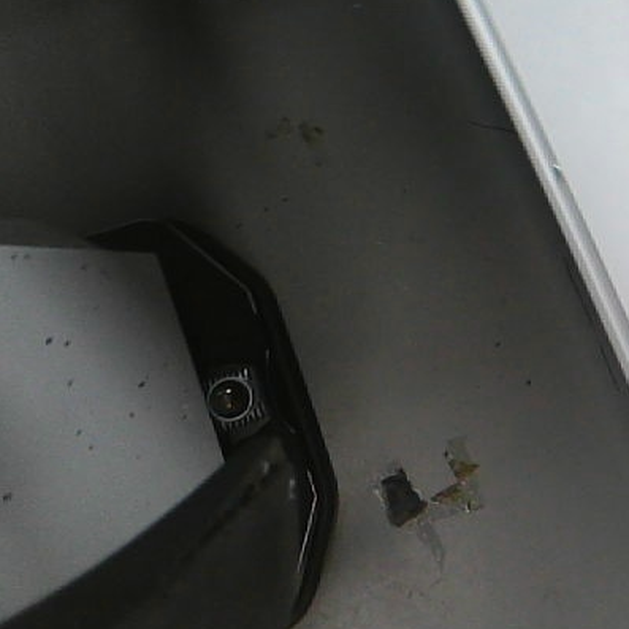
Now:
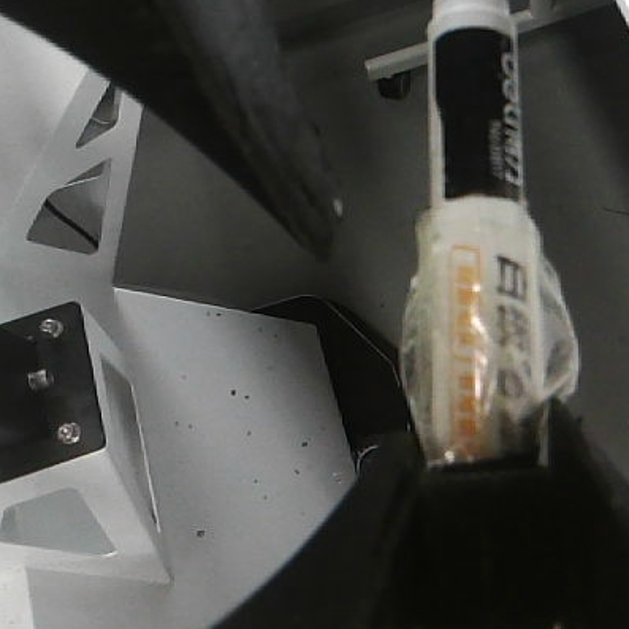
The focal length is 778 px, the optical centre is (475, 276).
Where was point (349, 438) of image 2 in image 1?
[198, 370]
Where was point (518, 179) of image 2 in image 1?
moved
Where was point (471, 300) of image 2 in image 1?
moved
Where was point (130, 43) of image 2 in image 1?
moved
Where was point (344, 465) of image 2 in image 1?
[192, 398]
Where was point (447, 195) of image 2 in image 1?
moved
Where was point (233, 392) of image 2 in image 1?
[49, 340]
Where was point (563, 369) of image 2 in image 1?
moved
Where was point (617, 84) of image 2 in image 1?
out of view
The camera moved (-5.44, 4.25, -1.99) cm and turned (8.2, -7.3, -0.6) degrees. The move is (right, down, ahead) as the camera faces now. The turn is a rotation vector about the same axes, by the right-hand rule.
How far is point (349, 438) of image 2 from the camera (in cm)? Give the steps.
Same point in image 1: (198, 370)
Lens distortion: small
With the camera's turn undone = (198, 370) rotated by (-8.2, 7.3, 0.6) degrees = (298, 478)
Parallax in x = 298 - 349 = -51 px
Pixels from centre = 298 - 475 = -177 px
Depth = (focal length * move right - pixels from centre * move ahead) / parallax = (778 * (-5.44) - (-177) * (-1.99)) / (-51) = (-4232.32 - 352.23) / (-51) = -4584.55 / (-51) = 89.9 cm
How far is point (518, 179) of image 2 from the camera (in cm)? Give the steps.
Same point in image 1: it moved, so can't triangulate
Depth ≈ 12.4 cm
